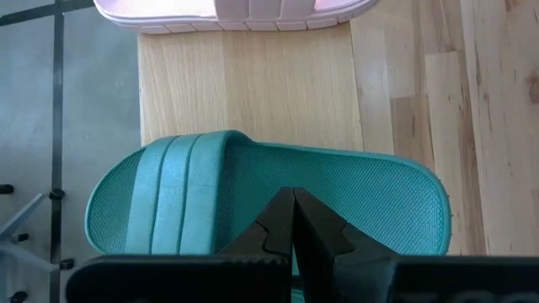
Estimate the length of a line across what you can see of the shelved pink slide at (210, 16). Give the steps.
Real span ≈ 20.2 cm
Edge pixels: (105, 16), (354, 16)
Apparent span = 354 − 105 = 249 px
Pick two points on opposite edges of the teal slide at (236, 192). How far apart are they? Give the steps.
Real span ≈ 25.0 cm
Edge pixels: (93, 192), (445, 193)
Apparent span = √((445 − 93)² + (193 − 192)²) = 352 px
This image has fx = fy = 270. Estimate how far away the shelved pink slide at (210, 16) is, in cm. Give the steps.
Depth = focal length × real span ÷ apparent span = 270 × 20.2 ÷ 249 = 21.9 cm
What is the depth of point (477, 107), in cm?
31.0
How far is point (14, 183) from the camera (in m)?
1.632
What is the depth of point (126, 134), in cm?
145.7
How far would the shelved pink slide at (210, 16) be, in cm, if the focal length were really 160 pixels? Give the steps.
Depth = focal length × real span ÷ apparent span = 160 × 20.2 ÷ 249 = 13.0 cm
